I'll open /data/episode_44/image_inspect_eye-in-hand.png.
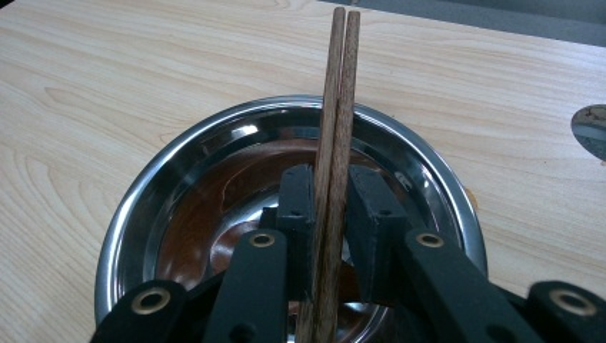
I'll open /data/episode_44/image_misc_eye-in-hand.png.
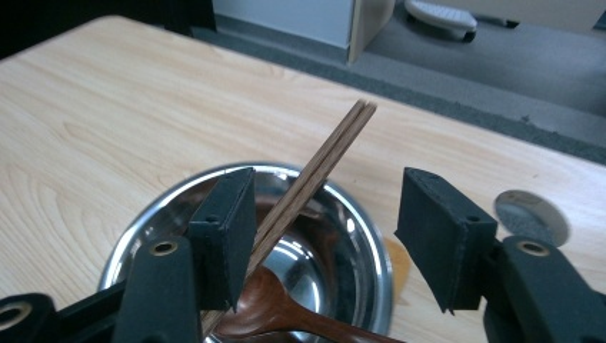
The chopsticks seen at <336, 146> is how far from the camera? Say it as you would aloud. Nineteen centimetres
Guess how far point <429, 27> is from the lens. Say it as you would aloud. One hundred seventy centimetres
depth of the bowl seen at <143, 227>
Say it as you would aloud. Sixteen centimetres
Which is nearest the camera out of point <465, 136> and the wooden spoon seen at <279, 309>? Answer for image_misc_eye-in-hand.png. The wooden spoon seen at <279, 309>
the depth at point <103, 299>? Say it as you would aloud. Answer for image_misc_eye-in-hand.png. Six centimetres
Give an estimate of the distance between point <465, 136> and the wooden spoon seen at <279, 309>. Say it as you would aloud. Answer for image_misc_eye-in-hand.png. Twenty-three centimetres
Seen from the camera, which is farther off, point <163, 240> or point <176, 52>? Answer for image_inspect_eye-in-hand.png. Point <176, 52>
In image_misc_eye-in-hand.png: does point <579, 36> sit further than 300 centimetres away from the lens No
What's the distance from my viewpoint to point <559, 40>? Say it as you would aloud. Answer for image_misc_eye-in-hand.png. One hundred sixty-three centimetres
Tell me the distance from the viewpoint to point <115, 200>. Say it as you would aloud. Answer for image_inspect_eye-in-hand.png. Eighteen centimetres
